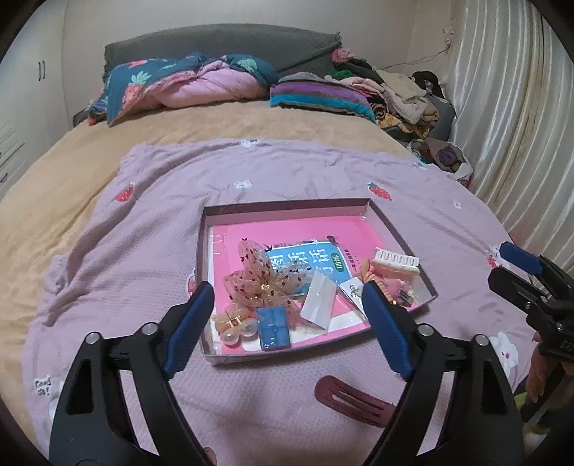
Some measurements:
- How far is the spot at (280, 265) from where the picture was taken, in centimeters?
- Close to 30 cm.
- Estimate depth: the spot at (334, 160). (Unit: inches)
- That's 22 in.
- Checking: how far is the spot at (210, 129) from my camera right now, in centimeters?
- 70 cm.
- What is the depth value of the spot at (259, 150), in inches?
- Looks like 22 in.
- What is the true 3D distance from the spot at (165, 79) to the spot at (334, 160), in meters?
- Best guess: 0.94 m.
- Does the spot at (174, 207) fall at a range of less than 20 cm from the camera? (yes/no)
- no
